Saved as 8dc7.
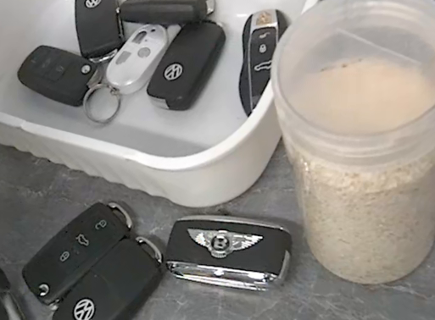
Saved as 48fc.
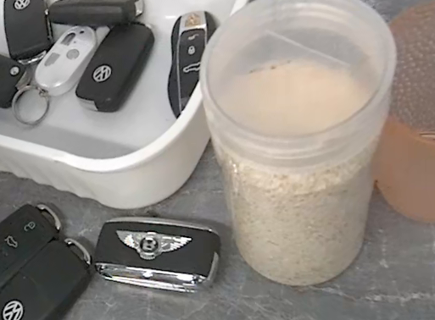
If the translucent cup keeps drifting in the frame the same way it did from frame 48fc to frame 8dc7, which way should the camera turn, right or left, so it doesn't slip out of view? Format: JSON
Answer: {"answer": "right"}
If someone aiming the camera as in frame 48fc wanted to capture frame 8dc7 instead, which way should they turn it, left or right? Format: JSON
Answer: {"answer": "left"}
